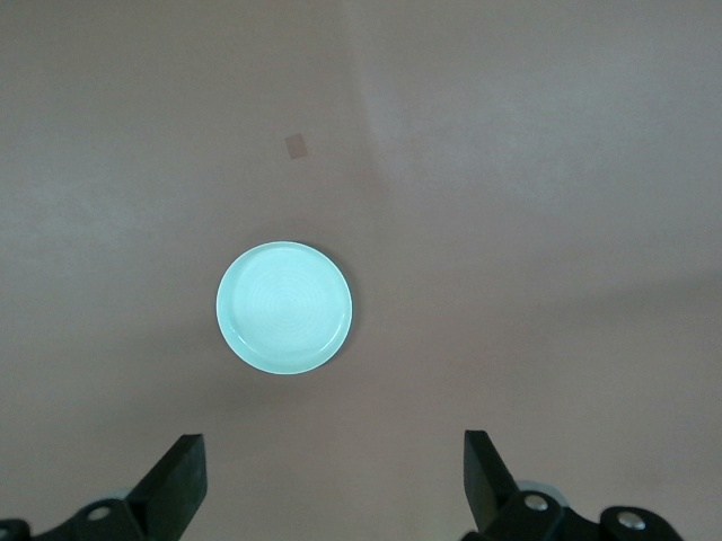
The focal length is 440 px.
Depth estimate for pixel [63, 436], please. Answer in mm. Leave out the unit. 638
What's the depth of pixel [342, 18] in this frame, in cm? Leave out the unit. 55.9
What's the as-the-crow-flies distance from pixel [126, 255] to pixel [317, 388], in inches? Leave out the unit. 12.8
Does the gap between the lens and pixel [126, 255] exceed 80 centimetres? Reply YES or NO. NO
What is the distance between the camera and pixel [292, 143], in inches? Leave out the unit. 22.9
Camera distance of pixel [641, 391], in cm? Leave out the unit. 63.1
